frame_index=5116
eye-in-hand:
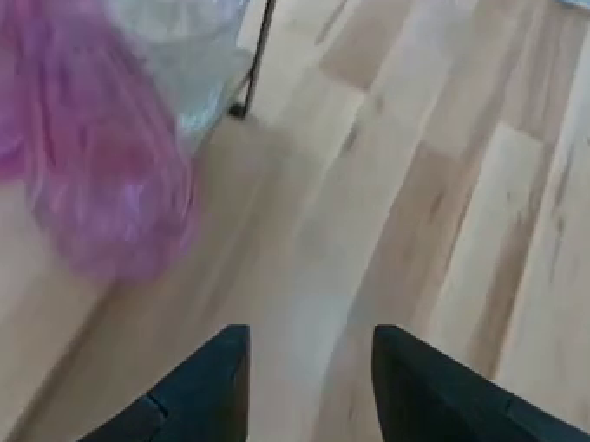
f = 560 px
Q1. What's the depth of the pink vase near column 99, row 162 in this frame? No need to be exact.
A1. 216 millimetres

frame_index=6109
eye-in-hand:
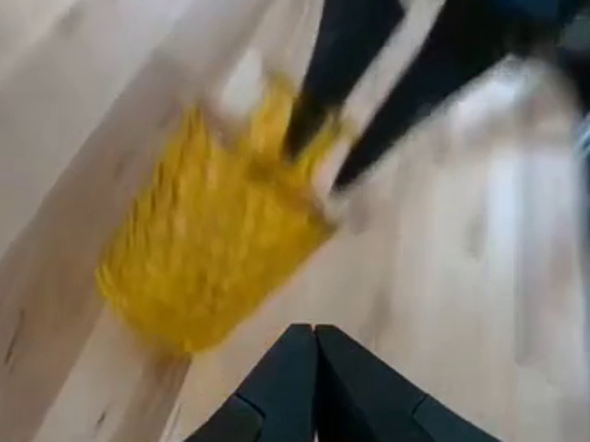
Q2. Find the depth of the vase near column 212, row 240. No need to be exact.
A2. 186 millimetres

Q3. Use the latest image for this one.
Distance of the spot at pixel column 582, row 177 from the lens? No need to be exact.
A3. 610 millimetres

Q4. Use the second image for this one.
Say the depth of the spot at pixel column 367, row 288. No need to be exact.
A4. 328 millimetres

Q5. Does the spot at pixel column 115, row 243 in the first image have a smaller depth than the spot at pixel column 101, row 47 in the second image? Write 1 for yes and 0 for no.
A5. 1

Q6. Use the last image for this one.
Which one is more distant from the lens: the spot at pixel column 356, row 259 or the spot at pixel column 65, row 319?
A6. the spot at pixel column 356, row 259

